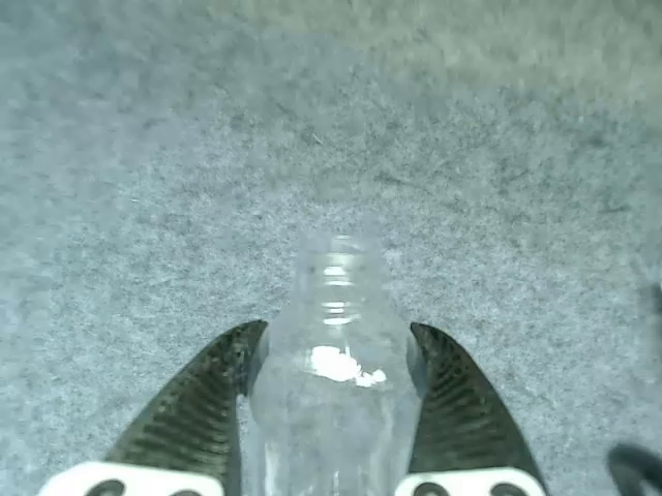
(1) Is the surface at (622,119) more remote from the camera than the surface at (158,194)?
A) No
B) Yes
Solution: A) No
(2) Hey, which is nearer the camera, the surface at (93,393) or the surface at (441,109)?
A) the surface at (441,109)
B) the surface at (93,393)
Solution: A) the surface at (441,109)
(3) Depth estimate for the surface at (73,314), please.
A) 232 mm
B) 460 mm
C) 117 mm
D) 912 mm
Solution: A) 232 mm
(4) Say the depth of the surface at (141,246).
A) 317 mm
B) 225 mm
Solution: B) 225 mm
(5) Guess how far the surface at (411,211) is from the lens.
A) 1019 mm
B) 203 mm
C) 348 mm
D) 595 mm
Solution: B) 203 mm
